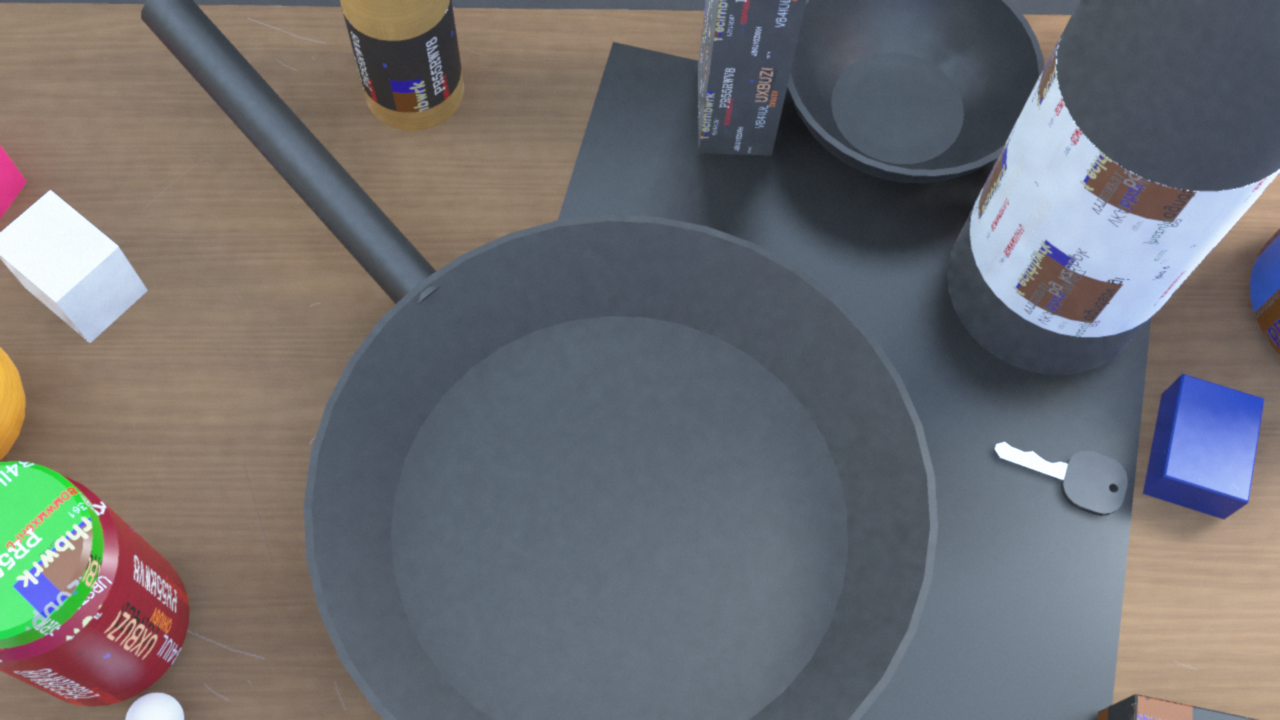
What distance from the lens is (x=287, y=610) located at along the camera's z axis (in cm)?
53.7

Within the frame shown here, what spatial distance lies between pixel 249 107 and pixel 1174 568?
1.392ft

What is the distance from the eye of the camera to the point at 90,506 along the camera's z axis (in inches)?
17.47

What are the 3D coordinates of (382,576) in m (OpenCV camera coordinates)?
(-0.101, 0.085, 0.532)

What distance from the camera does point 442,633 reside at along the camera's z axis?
53.1cm

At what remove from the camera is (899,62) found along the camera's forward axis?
0.65m

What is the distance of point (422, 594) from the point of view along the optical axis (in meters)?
0.54

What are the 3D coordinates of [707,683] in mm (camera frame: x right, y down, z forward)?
(26, 126, 526)

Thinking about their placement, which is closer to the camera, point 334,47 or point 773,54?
point 773,54

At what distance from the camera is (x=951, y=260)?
60.2 centimetres

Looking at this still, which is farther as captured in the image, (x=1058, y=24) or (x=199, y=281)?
(x=1058, y=24)

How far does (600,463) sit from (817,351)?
10.1cm

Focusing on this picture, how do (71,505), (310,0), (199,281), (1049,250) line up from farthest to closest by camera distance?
1. (310,0)
2. (199,281)
3. (1049,250)
4. (71,505)

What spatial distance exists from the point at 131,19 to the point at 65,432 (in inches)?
8.31

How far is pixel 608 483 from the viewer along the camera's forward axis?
55.8 centimetres

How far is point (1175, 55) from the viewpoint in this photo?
39.9cm

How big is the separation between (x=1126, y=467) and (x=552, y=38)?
328mm
